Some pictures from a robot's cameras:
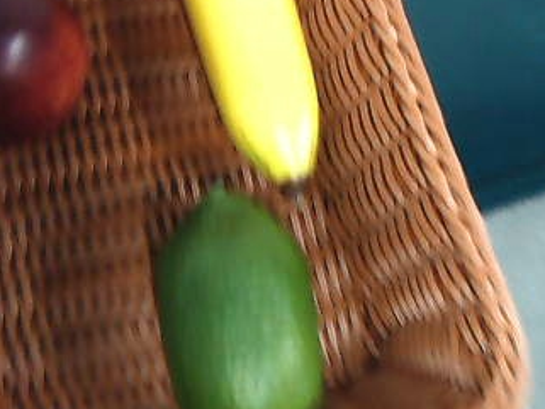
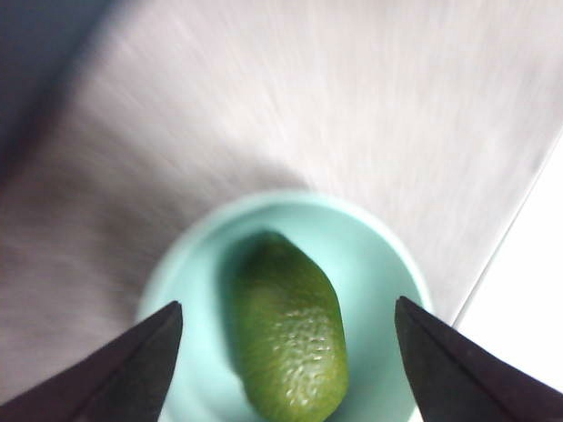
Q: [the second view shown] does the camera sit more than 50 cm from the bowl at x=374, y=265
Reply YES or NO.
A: NO
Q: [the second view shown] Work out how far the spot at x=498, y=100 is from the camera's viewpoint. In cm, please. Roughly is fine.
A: 27 cm
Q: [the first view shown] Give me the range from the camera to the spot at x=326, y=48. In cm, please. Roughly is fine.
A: 29 cm
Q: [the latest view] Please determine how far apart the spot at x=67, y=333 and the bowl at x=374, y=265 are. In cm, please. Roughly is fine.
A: 15 cm
